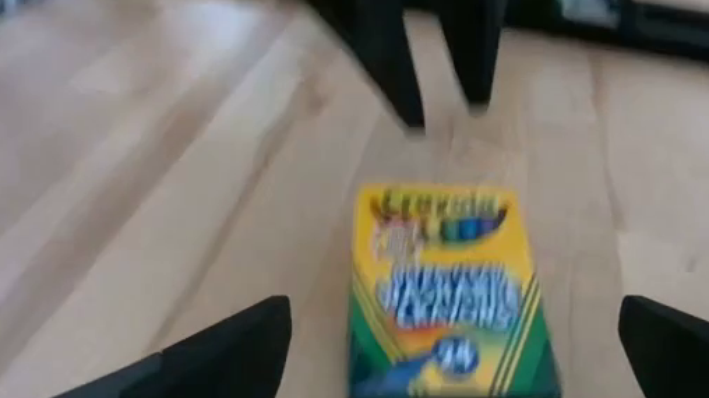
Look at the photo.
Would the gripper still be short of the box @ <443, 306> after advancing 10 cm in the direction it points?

no

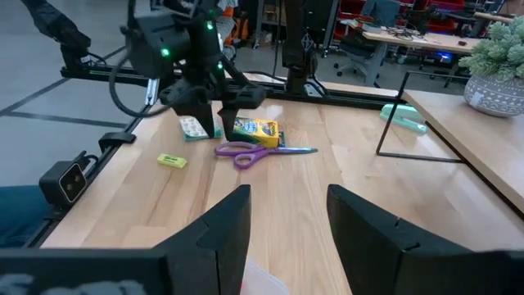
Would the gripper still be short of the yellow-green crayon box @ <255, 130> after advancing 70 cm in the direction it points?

no

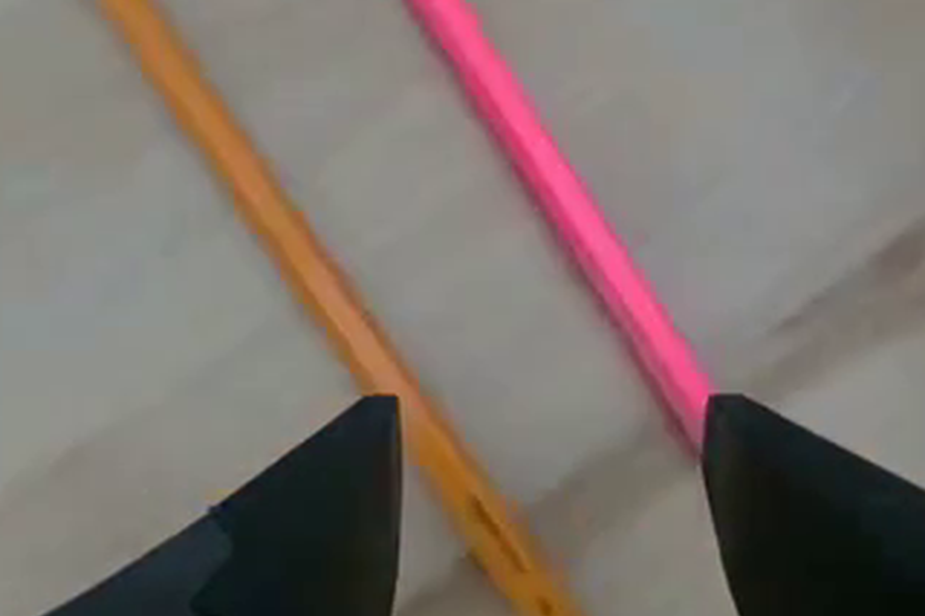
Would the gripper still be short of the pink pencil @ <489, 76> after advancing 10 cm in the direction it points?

no

